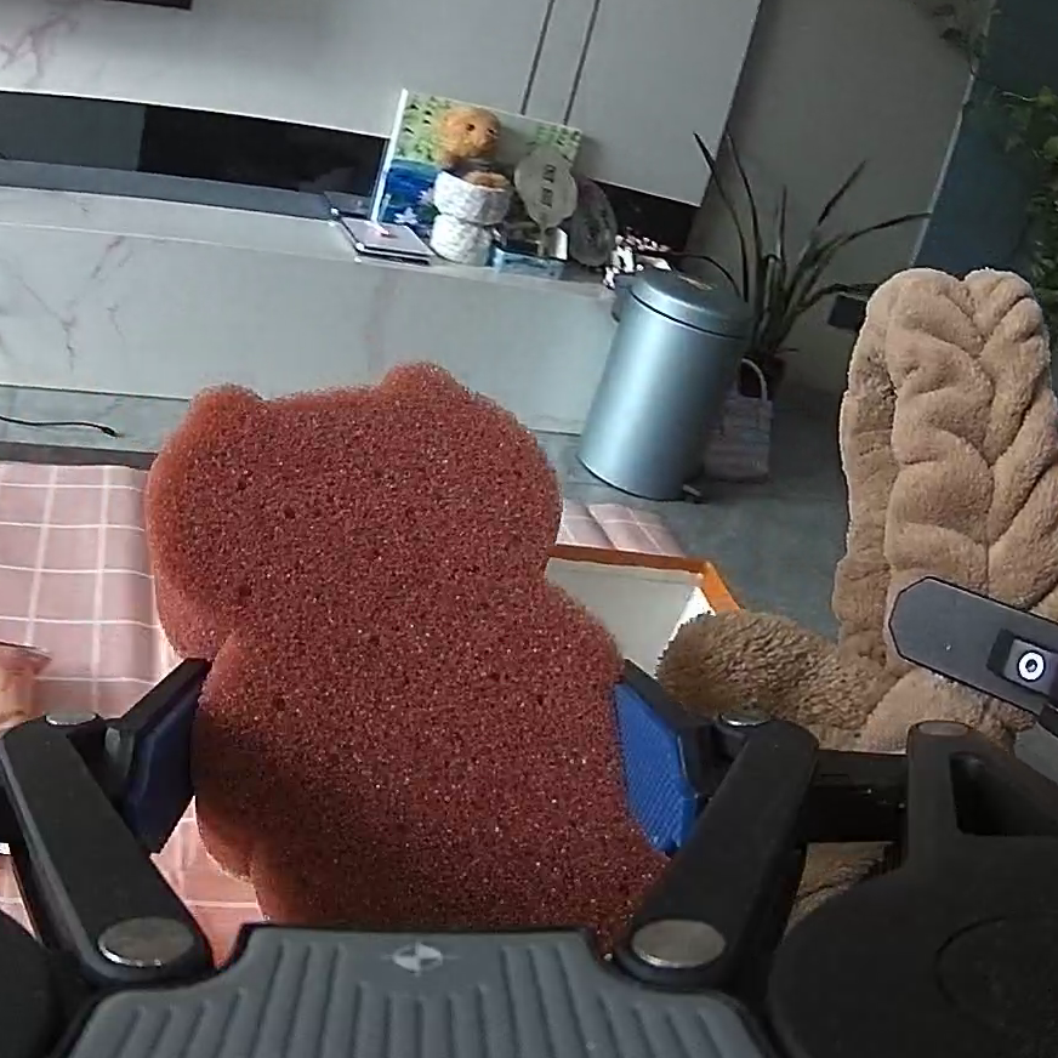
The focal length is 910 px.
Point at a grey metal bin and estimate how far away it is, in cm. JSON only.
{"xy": [684, 329], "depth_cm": 154.0}
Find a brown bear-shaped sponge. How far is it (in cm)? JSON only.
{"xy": [408, 756], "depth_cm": 12.1}
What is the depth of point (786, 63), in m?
1.83
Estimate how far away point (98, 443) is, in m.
1.42
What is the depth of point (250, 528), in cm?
13.7
